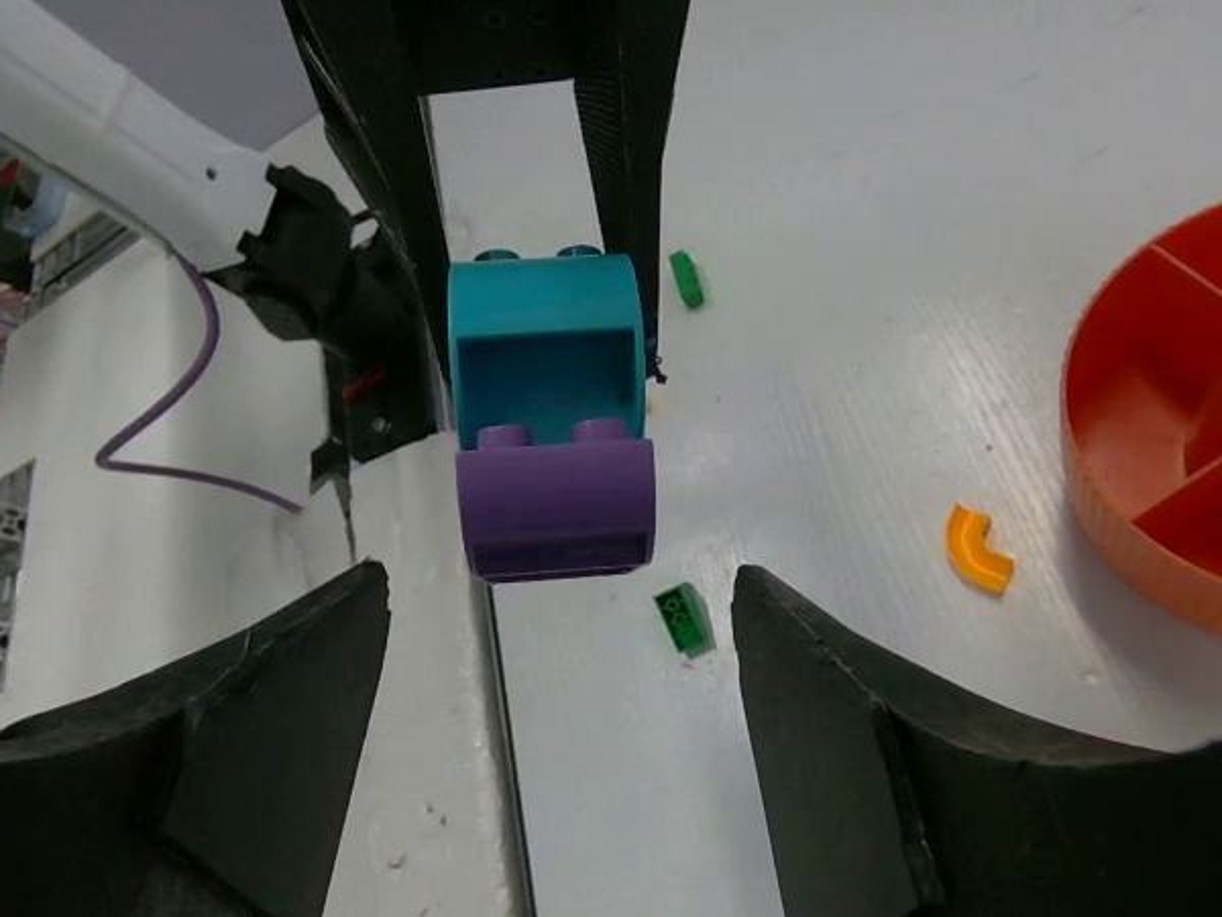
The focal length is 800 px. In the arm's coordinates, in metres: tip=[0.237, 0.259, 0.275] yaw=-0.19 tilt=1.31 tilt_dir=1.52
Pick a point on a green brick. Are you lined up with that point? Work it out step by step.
Green brick: pixel (681, 606)
Going straight down, the gripper lands at: (558, 580)
Offset right in the image ≈ -0.076 m (measured in the arm's xy plane; from this camera angle, the point appears right of the landing spot)
Offset up in the image ≈ 0.062 m (measured in the arm's xy plane; from this camera angle, the point appears below the landing spot)
Image right, in the arm's axes = (cos(yaw), sin(yaw)) = (cos(-0.19), sin(-0.19)) = (0.982, -0.189)
Image up, in the arm's axes = (-sin(yaw), cos(yaw)) = (0.189, 0.982)
Move = offset right * image right + offset up * image up = -0.076 * (0.982, -0.189) + 0.062 * (0.189, 0.982) = (-0.063, 0.075) m
New position = tip + move = (0.237, 0.259) + (-0.063, 0.075) = (0.174, 0.334) m
Distance to move = sqrt((-0.063)^2 + 0.075^2) = 0.098 m
Lined up (within 0.02 m)? 0.098 >= 0.02, so no
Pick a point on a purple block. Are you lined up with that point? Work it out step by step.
Purple block: pixel (554, 510)
Going straight down, the gripper lands at: (558, 580)
Offset right in the image ≈ 0.012 m
Offset up in the image ≈ 0.004 m
Image right, in the arm's axes = (cos(yaw), sin(yaw)) = (cos(-0.19), sin(-0.19)) = (0.982, -0.189)
Image up, in the arm's axes = (-sin(yaw), cos(yaw)) = (0.189, 0.982)
Move = offset right * image right + offset up * image up = 0.012 * (0.982, -0.189) + 0.004 * (0.189, 0.982) = (0.013, 0.002) m
New position = tip + move = (0.237, 0.259) + (0.013, 0.002) = (0.250, 0.261) m
Distance to move = sqrt(0.013^2 + 0.002^2) = 0.013 m
Lined up (within 0.02 m)? 0.013 < 0.02, so yes
